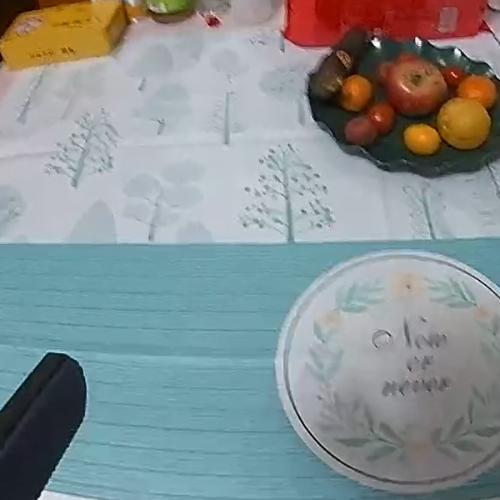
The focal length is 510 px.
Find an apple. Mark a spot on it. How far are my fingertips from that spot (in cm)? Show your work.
Where the fingertips would meet: pixel (292, 348), depth ≈ 13.1 cm
Apple: pixel (414, 83), depth ≈ 51.1 cm
Forward = object depth - fingertip depth = 51.1 - 13.1 = 38.0 cm
Right of the fingertips ≈ 12.6 cm
Down from the fingertips ≈ -17.1 cm
Total distance = √(forward² + right² + down²) = √(38.0² + 12.6² + (-17.1)²) = 43.5 cm
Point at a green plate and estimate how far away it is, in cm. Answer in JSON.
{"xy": [387, 151], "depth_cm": 51.0}
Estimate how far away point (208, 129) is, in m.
0.55
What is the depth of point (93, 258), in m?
0.44
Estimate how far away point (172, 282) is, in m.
0.42
